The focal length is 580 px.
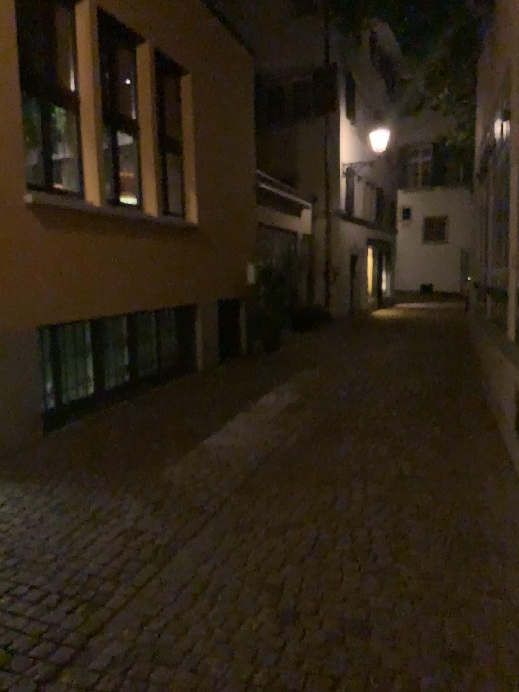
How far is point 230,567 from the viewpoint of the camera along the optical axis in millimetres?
2949

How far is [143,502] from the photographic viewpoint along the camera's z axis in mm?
3762

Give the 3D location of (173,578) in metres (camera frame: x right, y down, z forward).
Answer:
(-0.42, 1.18, 2.87)

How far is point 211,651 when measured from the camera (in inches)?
91.8

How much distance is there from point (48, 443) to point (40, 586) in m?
2.21

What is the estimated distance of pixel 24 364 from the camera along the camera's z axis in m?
4.89

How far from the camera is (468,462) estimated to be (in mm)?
4305

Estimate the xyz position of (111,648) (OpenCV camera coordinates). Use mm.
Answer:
(-603, 1269, 2381)

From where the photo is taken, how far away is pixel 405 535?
320cm

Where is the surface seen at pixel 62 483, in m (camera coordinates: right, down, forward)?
(-1.37, 1.01, 4.06)

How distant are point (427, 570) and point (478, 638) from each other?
20.5 inches

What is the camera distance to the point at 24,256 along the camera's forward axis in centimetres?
490

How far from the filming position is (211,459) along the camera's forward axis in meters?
4.59

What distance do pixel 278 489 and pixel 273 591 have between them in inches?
49.4

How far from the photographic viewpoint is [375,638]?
236 cm

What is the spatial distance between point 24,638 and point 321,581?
4.37 ft
